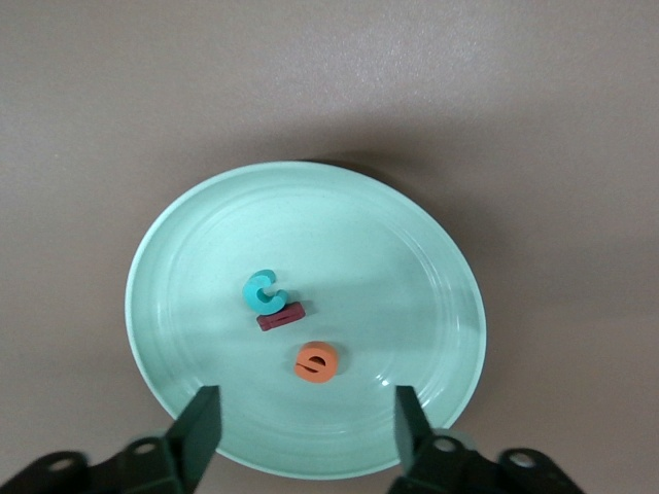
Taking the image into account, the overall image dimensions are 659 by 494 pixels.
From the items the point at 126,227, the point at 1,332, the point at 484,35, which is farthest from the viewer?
the point at 1,332

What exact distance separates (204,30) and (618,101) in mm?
199

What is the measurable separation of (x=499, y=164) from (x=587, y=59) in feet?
0.190

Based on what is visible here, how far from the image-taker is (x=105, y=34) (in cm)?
19.7

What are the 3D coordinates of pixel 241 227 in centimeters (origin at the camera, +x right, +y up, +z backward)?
(-5.0, 1.3, -21.7)

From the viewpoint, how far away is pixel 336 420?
253 millimetres

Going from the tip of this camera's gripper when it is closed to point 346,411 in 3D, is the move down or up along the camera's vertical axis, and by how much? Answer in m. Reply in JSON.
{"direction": "down", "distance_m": 0.039}

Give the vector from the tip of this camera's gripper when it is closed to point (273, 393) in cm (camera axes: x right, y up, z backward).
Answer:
(-2.7, -2.8, -8.9)

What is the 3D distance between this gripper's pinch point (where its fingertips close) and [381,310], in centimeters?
7.9

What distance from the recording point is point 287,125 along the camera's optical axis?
20.3 centimetres

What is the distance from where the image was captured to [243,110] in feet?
0.664

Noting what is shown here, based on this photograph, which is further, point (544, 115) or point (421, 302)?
point (421, 302)

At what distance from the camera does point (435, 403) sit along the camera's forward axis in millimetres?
232

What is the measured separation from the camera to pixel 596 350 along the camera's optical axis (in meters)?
0.229

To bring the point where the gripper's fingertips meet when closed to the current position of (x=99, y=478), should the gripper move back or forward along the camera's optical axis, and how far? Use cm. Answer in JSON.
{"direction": "back", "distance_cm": 6.0}

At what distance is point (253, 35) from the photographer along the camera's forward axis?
0.625ft

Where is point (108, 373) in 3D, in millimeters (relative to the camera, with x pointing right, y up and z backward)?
(-152, -83, -269)

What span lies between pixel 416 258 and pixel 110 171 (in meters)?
0.175

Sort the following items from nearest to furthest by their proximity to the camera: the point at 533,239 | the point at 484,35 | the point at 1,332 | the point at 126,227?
the point at 484,35
the point at 533,239
the point at 126,227
the point at 1,332

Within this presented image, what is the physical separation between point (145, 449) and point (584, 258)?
0.716 ft

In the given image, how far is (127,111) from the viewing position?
0.684ft

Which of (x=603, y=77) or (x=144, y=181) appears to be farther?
(x=144, y=181)

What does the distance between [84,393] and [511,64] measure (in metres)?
0.331

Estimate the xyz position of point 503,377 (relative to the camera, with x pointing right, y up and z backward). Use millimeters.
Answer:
(103, -76, -240)

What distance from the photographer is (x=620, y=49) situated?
0.178 m

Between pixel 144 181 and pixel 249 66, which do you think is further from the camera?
pixel 144 181

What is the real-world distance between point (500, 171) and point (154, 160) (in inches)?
7.18
